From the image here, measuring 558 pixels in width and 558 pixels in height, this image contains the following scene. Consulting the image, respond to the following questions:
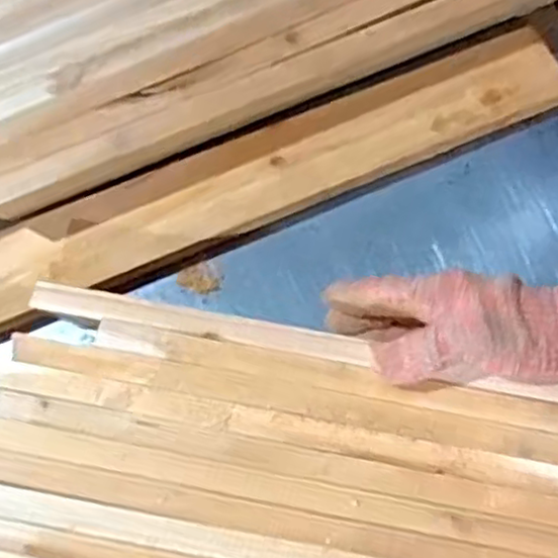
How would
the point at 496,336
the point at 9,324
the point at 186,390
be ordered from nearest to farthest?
the point at 496,336 < the point at 186,390 < the point at 9,324

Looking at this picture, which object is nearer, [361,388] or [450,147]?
[361,388]

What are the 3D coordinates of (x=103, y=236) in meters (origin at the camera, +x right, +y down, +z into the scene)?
(-0.127, -0.031, 0.535)

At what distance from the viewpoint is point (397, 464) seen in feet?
1.376

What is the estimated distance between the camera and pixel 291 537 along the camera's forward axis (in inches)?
16.16

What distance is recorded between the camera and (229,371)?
0.444 metres

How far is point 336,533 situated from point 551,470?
133mm

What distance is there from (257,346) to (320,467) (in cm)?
8.4

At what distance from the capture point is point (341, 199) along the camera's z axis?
54.8cm

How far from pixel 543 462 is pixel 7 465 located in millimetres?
322

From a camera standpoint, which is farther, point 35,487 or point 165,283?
point 165,283

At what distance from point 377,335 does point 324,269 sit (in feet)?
0.247

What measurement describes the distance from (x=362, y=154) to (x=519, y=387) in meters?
0.218

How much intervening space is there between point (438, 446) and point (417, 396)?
32mm

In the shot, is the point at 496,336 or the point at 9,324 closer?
the point at 496,336

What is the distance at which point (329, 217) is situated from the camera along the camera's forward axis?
0.547m

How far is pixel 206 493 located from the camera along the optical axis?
42.1cm

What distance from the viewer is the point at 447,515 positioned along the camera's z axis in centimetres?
40.8

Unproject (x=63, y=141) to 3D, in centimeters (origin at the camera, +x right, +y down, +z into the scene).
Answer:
(-14.8, -9.5, 51.1)

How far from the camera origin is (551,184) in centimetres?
55.0

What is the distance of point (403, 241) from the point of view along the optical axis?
54.7 centimetres

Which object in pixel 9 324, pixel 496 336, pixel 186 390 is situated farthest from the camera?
pixel 9 324

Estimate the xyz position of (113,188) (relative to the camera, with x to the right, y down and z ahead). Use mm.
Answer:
(-122, -66, 545)
